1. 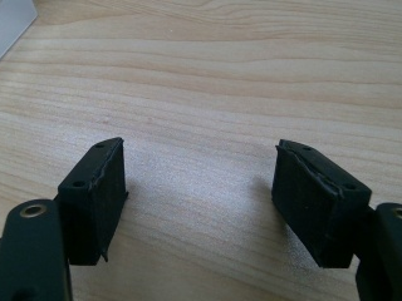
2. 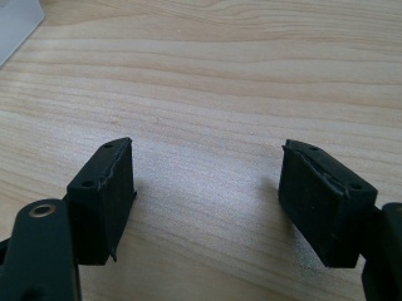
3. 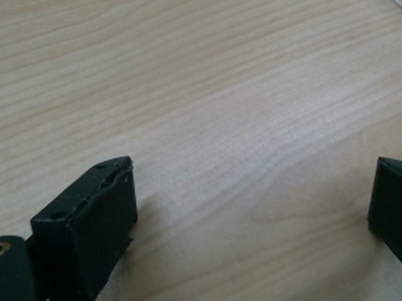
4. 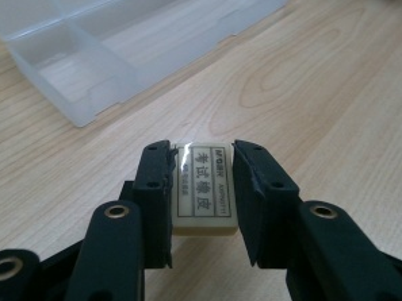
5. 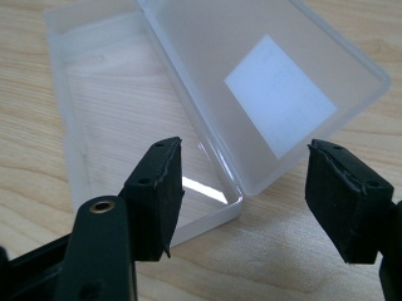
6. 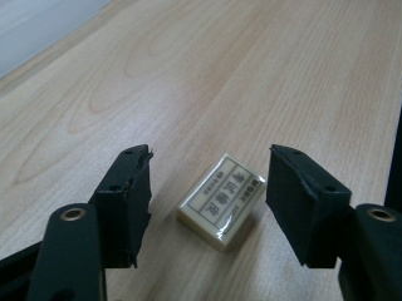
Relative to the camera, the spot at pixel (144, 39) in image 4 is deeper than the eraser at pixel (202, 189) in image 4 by 4 inches.
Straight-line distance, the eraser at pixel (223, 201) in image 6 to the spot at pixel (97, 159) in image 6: 2 inches.
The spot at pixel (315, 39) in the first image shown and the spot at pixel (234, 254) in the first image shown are 5 inches apart.
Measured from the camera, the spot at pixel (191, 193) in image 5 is 6 inches away.
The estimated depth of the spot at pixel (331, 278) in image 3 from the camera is 4 inches.
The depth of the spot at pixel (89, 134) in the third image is 5 inches.
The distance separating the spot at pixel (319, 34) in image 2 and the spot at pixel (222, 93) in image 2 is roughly 3 inches.
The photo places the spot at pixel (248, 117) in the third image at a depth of 5 inches.
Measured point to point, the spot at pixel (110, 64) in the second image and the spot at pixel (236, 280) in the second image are 5 inches apart.
